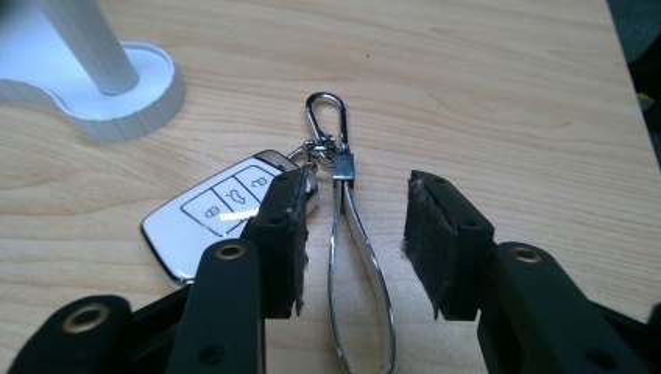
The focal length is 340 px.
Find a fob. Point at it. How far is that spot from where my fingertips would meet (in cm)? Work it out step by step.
Where the fingertips would meet: at (356, 206), depth ≈ 11.2 cm
Fob: at (200, 220), depth ≈ 13.0 cm
Ahead = object depth - fingertip depth = 13.0 - 11.2 = 1.8 cm
Right of the fingertips ≈ -5.9 cm
Down from the fingertips ≈ 0.6 cm
Distance = √(ahead² + right² + down²) = √(1.8² + (-5.9)² + 0.6²) = 6.2 cm
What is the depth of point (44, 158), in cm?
16.3
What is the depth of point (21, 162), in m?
0.161
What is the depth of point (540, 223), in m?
0.151
